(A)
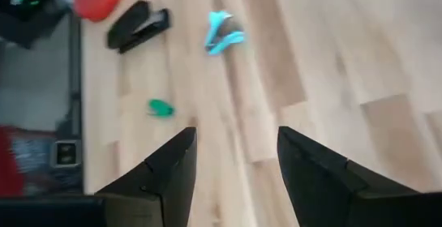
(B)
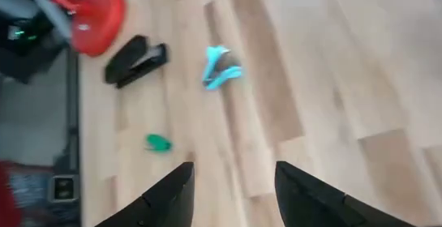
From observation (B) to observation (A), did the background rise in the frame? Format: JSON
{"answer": "yes"}
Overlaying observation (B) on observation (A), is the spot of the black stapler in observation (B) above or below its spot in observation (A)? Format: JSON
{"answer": "below"}
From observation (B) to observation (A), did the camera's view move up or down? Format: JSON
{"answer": "down"}
